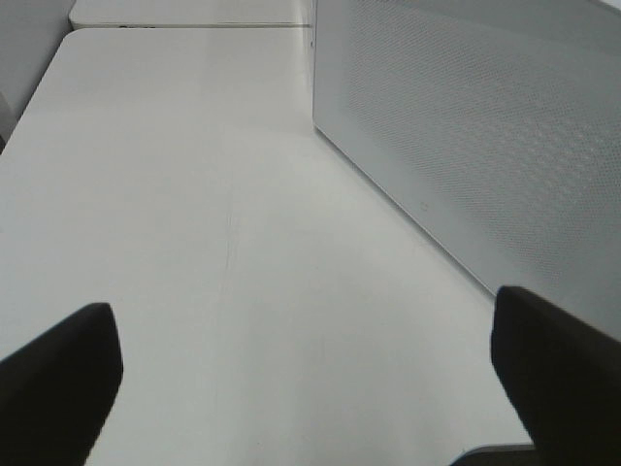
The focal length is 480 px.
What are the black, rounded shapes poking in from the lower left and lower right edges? They look like the fingers of my own gripper.
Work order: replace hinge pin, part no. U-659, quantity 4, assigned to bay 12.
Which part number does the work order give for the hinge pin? The work order gives part number U-659.
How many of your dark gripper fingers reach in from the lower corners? Two fingers
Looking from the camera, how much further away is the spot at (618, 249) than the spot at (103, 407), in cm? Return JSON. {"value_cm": 17.4}
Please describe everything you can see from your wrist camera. A plain, pale surface fills most of the view, with nothing resting on it. A grey panel with a fine texture slants across the upper right, and a thin dark line runs across the surface near the top left. Dark shapes poke in at the lower corners.
